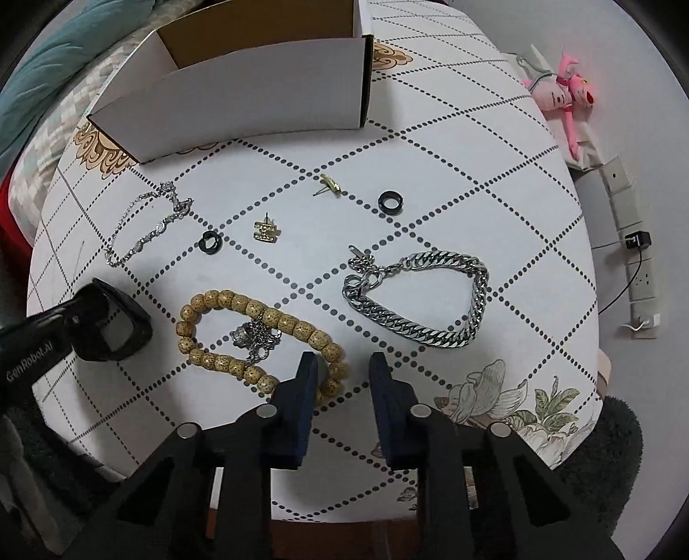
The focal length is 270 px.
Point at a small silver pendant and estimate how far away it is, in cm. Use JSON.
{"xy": [254, 337], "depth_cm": 13.1}
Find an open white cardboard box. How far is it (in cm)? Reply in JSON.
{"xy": [259, 91], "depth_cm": 11.0}
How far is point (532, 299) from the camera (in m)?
0.13
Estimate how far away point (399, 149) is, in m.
0.14
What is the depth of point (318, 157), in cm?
14.5
